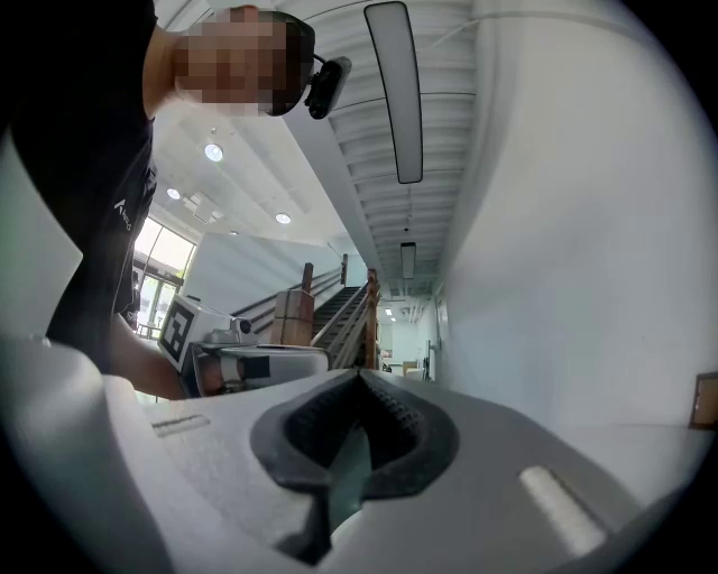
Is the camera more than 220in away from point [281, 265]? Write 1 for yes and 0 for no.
0
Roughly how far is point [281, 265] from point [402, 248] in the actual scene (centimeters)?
210.1cm
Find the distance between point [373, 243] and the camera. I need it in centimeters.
255.7cm
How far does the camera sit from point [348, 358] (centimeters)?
189.3cm
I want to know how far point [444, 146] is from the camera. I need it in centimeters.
119.0cm
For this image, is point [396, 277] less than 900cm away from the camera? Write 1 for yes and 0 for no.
1
